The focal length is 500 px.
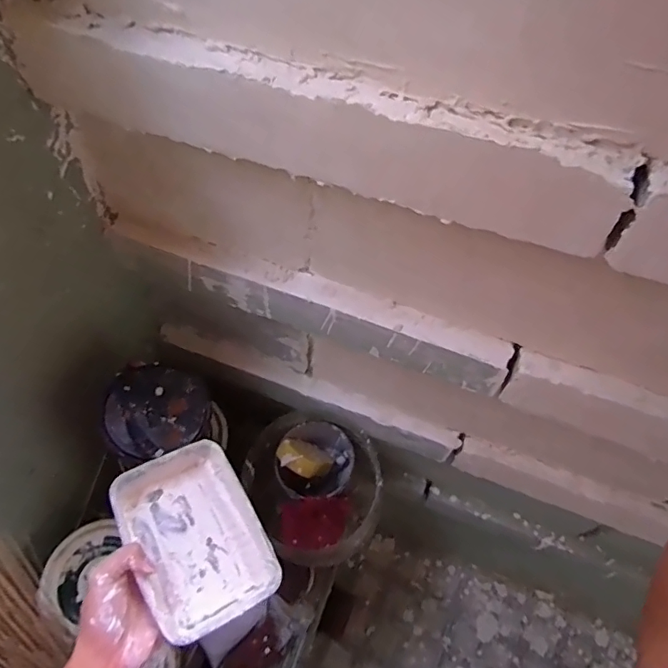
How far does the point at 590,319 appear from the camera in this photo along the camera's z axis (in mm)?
581

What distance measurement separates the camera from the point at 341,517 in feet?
2.838

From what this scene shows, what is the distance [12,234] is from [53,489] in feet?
1.355

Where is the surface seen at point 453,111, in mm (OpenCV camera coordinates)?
(98, -182, 408)

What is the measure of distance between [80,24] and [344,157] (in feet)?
0.870

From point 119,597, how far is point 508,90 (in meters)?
0.525

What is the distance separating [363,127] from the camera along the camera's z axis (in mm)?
411

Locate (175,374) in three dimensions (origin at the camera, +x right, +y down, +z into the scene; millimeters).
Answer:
(-237, 61, 745)

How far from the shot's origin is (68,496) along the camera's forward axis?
0.791 metres

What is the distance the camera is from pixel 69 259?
64.8 centimetres

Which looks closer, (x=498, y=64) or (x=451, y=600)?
(x=498, y=64)

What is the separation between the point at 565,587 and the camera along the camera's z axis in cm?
139.6

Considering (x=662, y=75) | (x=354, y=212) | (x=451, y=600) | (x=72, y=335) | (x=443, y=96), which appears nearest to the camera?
(x=662, y=75)

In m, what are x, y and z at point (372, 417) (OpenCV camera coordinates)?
(0.066, 0.143, 0.852)

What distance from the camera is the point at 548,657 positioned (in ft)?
4.338

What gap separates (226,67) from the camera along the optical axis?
16.68 inches

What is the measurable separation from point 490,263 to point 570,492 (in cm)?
49.4

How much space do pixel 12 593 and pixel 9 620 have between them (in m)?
0.029

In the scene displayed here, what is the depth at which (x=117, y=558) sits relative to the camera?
435 millimetres

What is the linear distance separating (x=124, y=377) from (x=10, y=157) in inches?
12.73

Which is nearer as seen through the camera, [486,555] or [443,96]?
[443,96]

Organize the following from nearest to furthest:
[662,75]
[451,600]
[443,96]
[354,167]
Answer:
[662,75] → [443,96] → [354,167] → [451,600]

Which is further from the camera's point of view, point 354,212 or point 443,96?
point 354,212
